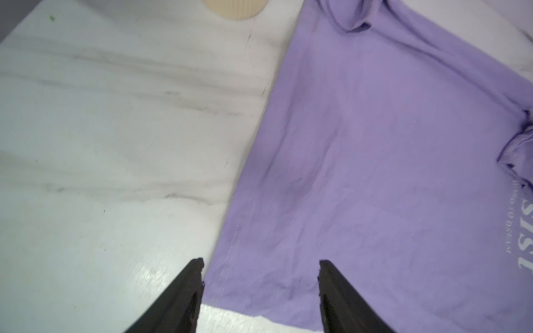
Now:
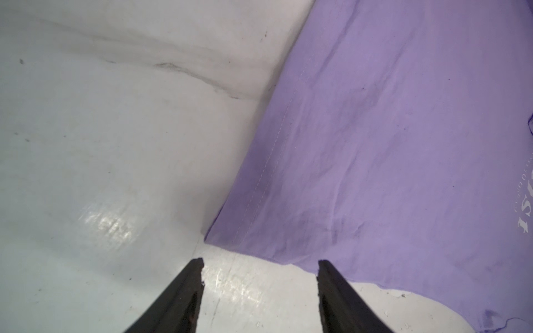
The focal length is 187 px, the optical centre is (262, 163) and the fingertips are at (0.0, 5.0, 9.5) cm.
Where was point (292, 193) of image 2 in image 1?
[253, 263]
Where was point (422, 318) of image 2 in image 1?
out of view
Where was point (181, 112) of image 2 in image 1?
[179, 220]
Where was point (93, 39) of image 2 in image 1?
[134, 192]
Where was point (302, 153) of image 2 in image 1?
[258, 233]
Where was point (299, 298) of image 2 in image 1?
out of view
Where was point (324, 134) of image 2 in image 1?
[274, 216]
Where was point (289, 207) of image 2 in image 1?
[252, 272]
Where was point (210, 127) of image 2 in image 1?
[196, 225]
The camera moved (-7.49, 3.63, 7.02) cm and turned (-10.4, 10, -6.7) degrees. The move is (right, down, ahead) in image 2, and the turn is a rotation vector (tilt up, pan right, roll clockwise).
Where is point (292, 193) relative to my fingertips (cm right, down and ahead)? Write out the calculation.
Match in image 1: (253, 263)
Lens distortion: small
Corrected for the turn = (253, 263) rotated by (10.4, -10, 6.7) degrees = (212, 221)
Parallax in x = 212 - 292 = -80 px
Pixels from centre = 212 - 262 = -50 px
Depth = (focal length * move right - pixels from centre * move ahead) / parallax = (187 * (-7.49) - (-50) * 7.02) / (-80) = (-1400.63 - (-351)) / (-80) = -1049.63 / (-80) = 13.1 cm
Right of the camera = (x - centre x) * depth / focal length = (292 - 262) * 13.1 / 187 = 2.1 cm
Down from the camera = (y - centre y) * depth / focal length = (193 - 163) * 13.1 / 187 = 2.1 cm
Offset = (right, down, depth) - fingertips = (2.1, 2.1, 13.1) - (0.0, 5.0, 9.5) = (2.1, -2.9, 3.6) cm
If I closed now, would that point be between the fingertips? no
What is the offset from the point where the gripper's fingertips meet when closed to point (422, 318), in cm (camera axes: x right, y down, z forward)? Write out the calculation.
Match in image 1: out of view, so can't triangulate
Depth ~ 19.9 cm
Right of the camera ~ 17.1 cm
Down from the camera ~ 15.5 cm
Offset = (right, down, depth) - fingertips = (17.1, 15.5, 19.9) - (0.0, 5.0, 9.5) = (17.1, 10.5, 10.4) cm
If I closed now, would that point be between the fingertips? no
